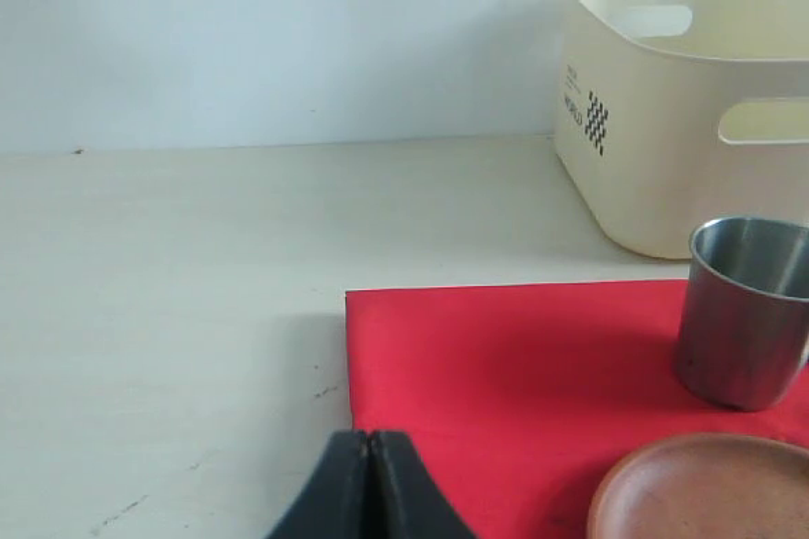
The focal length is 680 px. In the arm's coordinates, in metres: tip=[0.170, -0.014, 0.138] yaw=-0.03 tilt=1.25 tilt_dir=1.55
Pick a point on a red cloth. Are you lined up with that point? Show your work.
Red cloth: pixel (523, 388)
Where the gripper would land if lowered vertically: below the picture
Gap right in the picture ≈ 0.079 m
Gap up in the picture ≈ 0.180 m
Picture right, in the arm's axes = (cos(yaw), sin(yaw)) = (cos(-0.03), sin(-0.03)) = (1.000, -0.030)
Picture up, in the arm's axes = (-sin(yaw), cos(yaw)) = (0.030, 1.000)
Move = gap right * picture right + gap up * picture up = 0.079 * (1.000, -0.030) + 0.180 * (0.030, 1.000) = (0.084, 0.178) m
Goal = tip + move = (0.170, -0.014) + (0.084, 0.178) = (0.254, 0.164) m
Length of the move = sqrt(0.084^2 + 0.178^2) = 0.197 m
Lined up (within 0.02 m)? 0.197 >= 0.02, so no
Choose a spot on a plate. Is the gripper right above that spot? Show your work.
Plate: pixel (700, 519)
Where the gripper would land if lowered vertically: below the picture
Gap right in the picture ≈ 0.135 m
Gap up in the picture ≈ 0.093 m
Picture right, in the arm's axes = (cos(yaw), sin(yaw)) = (cos(-0.03), sin(-0.03)) = (1.000, -0.030)
Picture up, in the arm's axes = (-sin(yaw), cos(yaw)) = (0.030, 1.000)
Move = gap right * picture right + gap up * picture up = 0.135 * (1.000, -0.030) + 0.093 * (0.030, 1.000) = (0.138, 0.089) m
Goal = tip + move = (0.170, -0.014) + (0.138, 0.089) = (0.308, 0.075) m
Length of the move = sqrt(0.138^2 + 0.089^2) = 0.164 m
Lined up (within 0.02 m)? 0.164 >= 0.02, so no
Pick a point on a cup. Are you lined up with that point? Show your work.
Cup: pixel (740, 354)
Where the gripper would land if lowered vertically: below the picture
Gap right in the picture ≈ 0.175 m
Gap up in the picture ≈ 0.166 m
Picture right, in the arm's axes = (cos(yaw), sin(yaw)) = (cos(-0.03), sin(-0.03)) = (1.000, -0.030)
Picture up, in the arm's axes = (-sin(yaw), cos(yaw)) = (0.030, 1.000)
Move = gap right * picture right + gap up * picture up = 0.175 * (1.000, -0.030) + 0.166 * (0.030, 1.000) = (0.180, 0.161) m
Goal = tip + move = (0.170, -0.014) + (0.180, 0.161) = (0.350, 0.147) m
Length of the move = sqrt(0.180^2 + 0.161^2) = 0.241 m
Lined up (within 0.02 m)? 0.241 >= 0.02, so no
